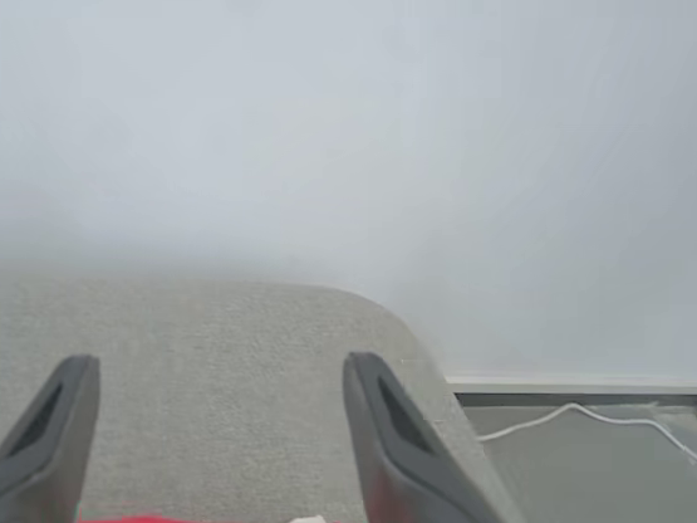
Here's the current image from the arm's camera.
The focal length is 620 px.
30 centimetres — is point 387,121 closer than that to the camera?
no
What's the distance between point 166,164 and point 168,71? Round it. Use a full sentence.
The direct distance between point 166,164 and point 168,71 works out to 9 centimetres.
For this image, determine the depth of point 338,115. Round it. Use a full sentence.
Point 338,115 lies at roughly 55 centimetres from the camera.
i need the depth for point 88,518
Round it. Use a full sentence.
The camera is separated from point 88,518 by 27 centimetres.
Depth reading at point 166,164? Round it. Use a full sentence.
From the look of it, point 166,164 is 52 centimetres from the camera.
Guess how far point 567,360 is from the lens. Round it. Use a full sentence.
Point 567,360 is at a depth of 96 centimetres.
Estimate depth: point 168,71. Round it. Use a full sentence.
The camera is separated from point 168,71 by 47 centimetres.
